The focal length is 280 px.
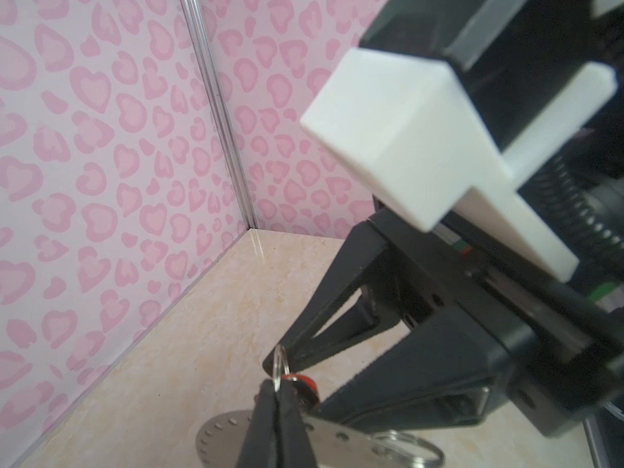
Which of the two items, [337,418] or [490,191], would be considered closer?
[490,191]

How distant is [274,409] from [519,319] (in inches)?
3.02

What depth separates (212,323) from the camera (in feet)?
1.91

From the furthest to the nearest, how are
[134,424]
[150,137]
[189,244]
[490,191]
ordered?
[189,244]
[150,137]
[134,424]
[490,191]

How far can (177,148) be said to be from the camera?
2.164 feet

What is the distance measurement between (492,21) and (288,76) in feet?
2.31

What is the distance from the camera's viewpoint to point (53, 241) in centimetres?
43.6

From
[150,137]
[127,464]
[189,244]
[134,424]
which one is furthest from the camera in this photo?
[189,244]

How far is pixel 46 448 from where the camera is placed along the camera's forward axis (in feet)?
1.31

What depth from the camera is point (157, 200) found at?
0.62m

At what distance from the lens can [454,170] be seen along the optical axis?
60 mm

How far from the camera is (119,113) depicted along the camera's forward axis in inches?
20.67

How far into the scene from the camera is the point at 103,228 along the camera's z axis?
0.51m

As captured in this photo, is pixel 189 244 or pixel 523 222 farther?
pixel 189 244

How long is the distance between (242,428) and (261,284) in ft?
1.89

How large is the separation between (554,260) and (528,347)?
2.4 centimetres

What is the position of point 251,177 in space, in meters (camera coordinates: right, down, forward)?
(-0.193, -0.163, 0.857)

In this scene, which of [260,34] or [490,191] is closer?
[490,191]

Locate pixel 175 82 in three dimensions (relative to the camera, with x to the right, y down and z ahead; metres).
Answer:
(-0.332, -0.343, 0.639)

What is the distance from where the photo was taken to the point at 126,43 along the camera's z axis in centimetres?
52.7

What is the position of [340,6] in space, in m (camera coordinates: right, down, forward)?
(0.051, -0.422, 0.571)

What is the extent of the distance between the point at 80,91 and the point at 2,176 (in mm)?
193

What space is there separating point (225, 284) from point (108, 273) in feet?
0.84
